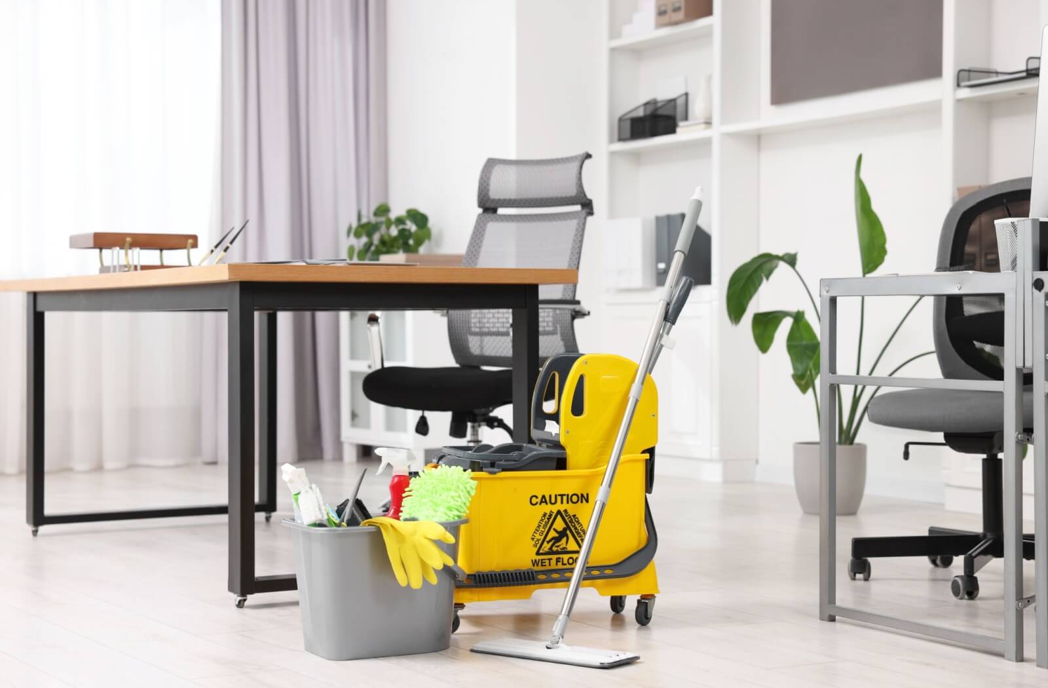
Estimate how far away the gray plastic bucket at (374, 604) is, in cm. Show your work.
Edge pixels: (297, 590), (454, 590)
Real span ≈ 26.9 cm
Span in pixels = 454 - 297 = 157 px
Focal length ≈ 1300 px
Distance = focal length * real span / span in pixels = 1300 * 26.9 / 157 = 222.7 cm
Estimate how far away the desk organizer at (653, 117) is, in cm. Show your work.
Edge pixels: (616, 125), (688, 110)
Real span ≈ 29.9 cm
Span in pixels = sqrt((688 - 616)^2 + (125 - 110)^2) = 74 px
Distance = focal length * real span / span in pixels = 1300 * 29.9 / 74 = 525.3 cm
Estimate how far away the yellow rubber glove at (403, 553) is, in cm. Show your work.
Edge pixels: (361, 525), (442, 525)
Real span ≈ 13.5 cm
Span in pixels = 442 - 361 = 81 px
Distance = focal length * real span / span in pixels = 1300 * 13.5 / 81 = 216.7 cm
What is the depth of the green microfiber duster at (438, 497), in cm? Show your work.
Edge pixels: (402, 495), (474, 494)
Real span ≈ 12.6 cm
Span in pixels = sqrt((474 - 402)^2 + (495 - 494)^2) = 72 px
Distance = focal length * real span / span in pixels = 1300 * 12.6 / 72 = 227.5 cm
